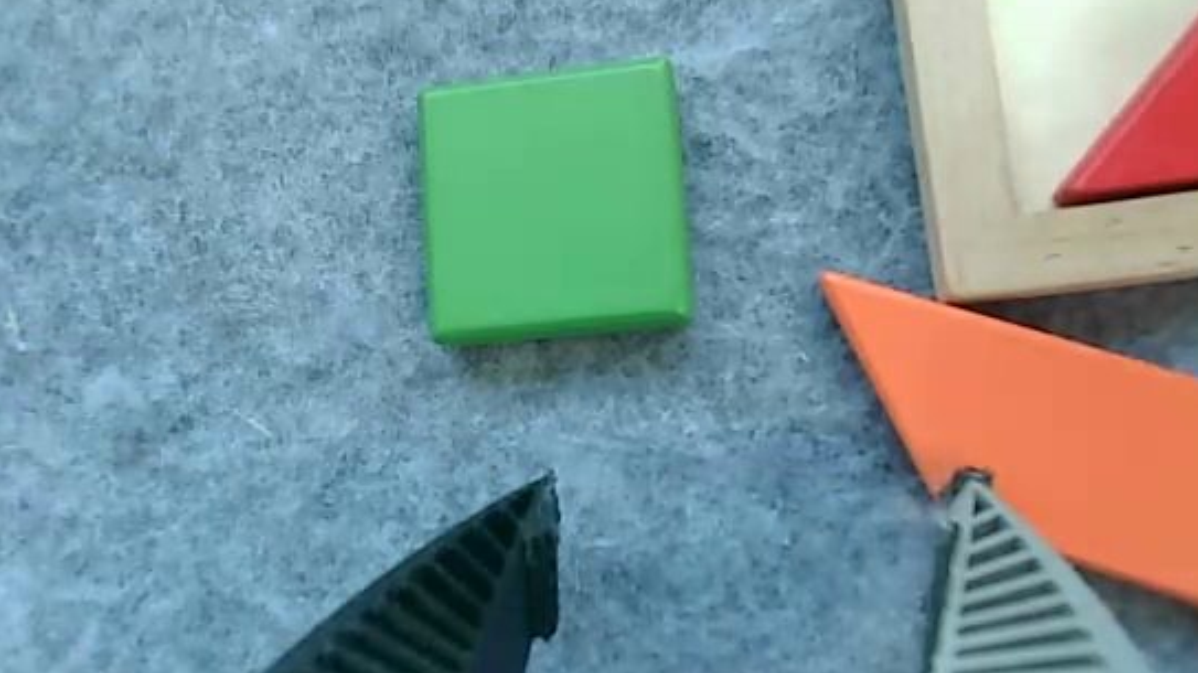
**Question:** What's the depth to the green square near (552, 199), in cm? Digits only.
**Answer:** 12.9

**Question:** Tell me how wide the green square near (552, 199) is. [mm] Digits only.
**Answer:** 34

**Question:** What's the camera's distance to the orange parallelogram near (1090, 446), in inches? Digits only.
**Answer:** 4.6

